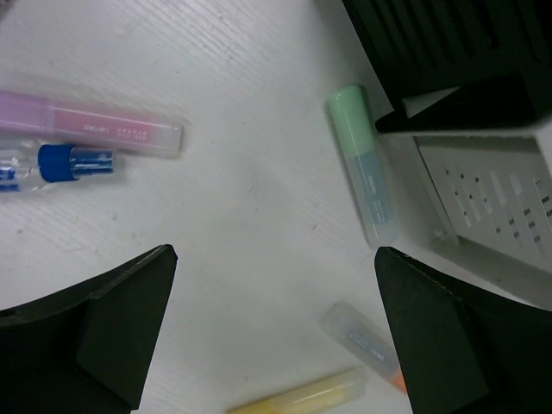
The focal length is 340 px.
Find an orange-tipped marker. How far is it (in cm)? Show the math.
Position in the image: (366, 341)
Edges: (360, 360), (380, 335)
Size in pixels = √((380 − 360)² + (360 − 335)²) = 32 px
True size ≈ 2.6 cm
Distance from the camera = focal length × true size / size in pixels = 340 × 2.6 / 32 = 27.6 cm
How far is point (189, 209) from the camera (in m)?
0.23
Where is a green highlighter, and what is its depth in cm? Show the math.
Position in the image: (364, 164)
Edges: (347, 171), (381, 161)
Size in pixels = √((381 − 347)² + (171 − 161)²) = 35 px
True size ≈ 2.4 cm
Distance from the camera = focal length × true size / size in pixels = 340 × 2.4 / 35 = 23.3 cm
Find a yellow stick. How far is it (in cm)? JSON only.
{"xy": [301, 398], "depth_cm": 27.1}
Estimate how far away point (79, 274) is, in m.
0.23
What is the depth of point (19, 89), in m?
0.20
